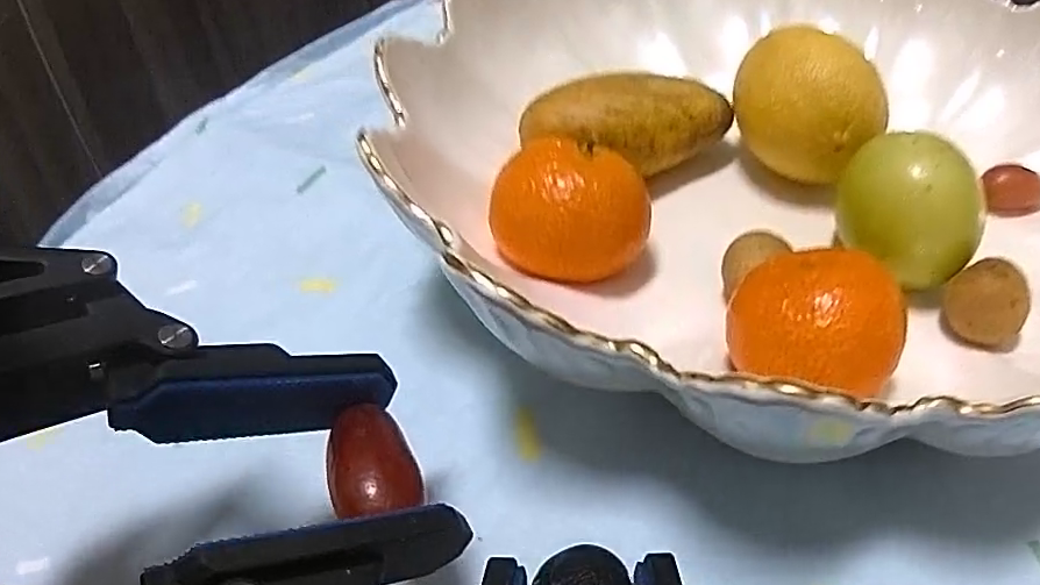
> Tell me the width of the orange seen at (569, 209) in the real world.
~4.7 centimetres
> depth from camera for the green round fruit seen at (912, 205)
~18.4 centimetres
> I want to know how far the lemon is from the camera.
~20.8 centimetres
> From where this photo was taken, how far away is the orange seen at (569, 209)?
~19.4 centimetres
